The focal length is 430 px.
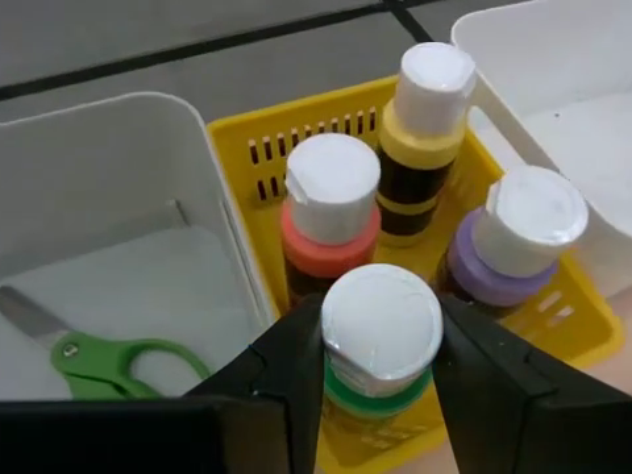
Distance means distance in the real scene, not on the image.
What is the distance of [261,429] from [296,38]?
1.872m

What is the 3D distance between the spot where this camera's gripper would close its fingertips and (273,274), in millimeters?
109

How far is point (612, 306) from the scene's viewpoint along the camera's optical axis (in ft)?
0.673

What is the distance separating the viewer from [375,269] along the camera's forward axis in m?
0.096

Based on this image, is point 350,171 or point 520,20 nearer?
point 350,171

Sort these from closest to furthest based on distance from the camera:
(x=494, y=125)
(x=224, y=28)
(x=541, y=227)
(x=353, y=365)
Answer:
(x=353, y=365) < (x=541, y=227) < (x=494, y=125) < (x=224, y=28)

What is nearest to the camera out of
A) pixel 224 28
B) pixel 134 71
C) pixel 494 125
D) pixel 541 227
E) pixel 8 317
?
pixel 541 227

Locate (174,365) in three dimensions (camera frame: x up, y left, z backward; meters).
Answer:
(-0.056, 0.061, -0.189)

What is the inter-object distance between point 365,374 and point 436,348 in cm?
1.6

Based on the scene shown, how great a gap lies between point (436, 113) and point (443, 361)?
0.310 feet

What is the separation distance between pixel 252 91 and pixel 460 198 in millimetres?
1480

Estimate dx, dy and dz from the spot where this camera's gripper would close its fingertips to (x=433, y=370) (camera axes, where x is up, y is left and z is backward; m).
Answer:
(-0.010, -0.010, 0.015)

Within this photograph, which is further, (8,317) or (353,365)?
(8,317)

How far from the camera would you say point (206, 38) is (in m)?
1.719

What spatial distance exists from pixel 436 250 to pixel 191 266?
0.124 meters

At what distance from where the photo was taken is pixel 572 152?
10.12 inches

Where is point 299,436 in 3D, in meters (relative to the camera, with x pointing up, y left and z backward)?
(-0.032, 0.003, -0.068)

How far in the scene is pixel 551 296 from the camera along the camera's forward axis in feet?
0.531

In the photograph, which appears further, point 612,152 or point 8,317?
point 612,152

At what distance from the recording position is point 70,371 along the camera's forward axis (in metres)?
0.184

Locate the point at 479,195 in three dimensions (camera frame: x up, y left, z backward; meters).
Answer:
(0.019, -0.074, -0.189)

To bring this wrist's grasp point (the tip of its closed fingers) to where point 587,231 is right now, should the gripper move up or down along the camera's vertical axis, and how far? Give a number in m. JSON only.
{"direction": "up", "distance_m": 0.022}

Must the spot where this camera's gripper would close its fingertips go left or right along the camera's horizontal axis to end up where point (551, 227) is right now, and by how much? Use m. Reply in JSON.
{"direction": "right", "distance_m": 0.046}

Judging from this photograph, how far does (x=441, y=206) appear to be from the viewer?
0.720 ft

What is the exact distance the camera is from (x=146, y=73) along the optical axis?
162.1 cm

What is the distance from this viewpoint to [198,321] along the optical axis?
0.660 ft

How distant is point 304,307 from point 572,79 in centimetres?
26.1
